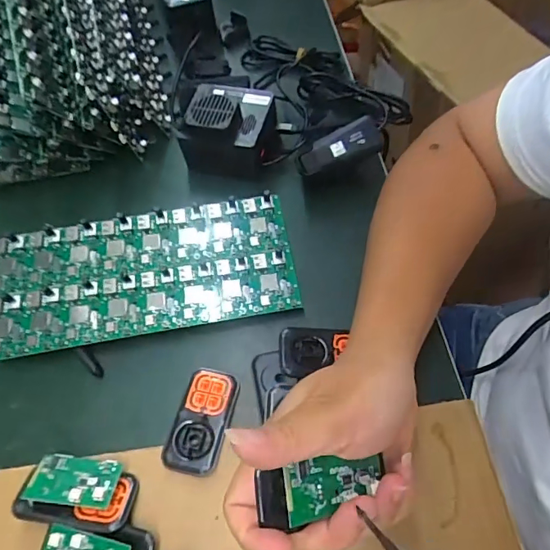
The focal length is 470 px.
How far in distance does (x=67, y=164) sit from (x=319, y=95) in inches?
10.31

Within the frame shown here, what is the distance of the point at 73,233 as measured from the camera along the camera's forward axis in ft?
1.33

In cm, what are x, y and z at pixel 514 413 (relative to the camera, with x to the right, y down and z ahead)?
(21.1, 12.2, 41.4)

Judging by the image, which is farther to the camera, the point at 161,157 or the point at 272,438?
the point at 161,157

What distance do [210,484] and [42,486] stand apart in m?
0.11

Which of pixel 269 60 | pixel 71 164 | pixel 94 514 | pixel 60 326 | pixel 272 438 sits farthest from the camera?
pixel 269 60

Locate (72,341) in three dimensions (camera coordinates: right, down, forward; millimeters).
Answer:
(-159, 52, 369)

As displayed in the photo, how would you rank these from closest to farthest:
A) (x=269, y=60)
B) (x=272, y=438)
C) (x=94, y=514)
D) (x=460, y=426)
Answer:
1. (x=272, y=438)
2. (x=94, y=514)
3. (x=460, y=426)
4. (x=269, y=60)

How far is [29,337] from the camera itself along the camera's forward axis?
1.219 feet

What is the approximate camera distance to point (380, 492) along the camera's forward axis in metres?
0.23

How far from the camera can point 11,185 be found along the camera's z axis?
0.46 meters

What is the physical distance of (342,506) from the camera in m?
0.23

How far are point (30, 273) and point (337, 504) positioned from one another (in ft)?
1.01

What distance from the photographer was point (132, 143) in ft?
1.52

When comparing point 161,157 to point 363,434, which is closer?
point 363,434

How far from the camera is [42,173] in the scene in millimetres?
461

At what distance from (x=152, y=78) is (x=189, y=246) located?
8.69 inches

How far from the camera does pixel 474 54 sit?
1011 millimetres

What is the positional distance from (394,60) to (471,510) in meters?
0.58

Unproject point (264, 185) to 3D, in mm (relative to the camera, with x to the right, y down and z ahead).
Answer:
(-10, -88, 464)

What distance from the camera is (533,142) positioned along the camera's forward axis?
0.32 m

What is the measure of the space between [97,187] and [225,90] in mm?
165

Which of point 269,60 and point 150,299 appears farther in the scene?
point 269,60
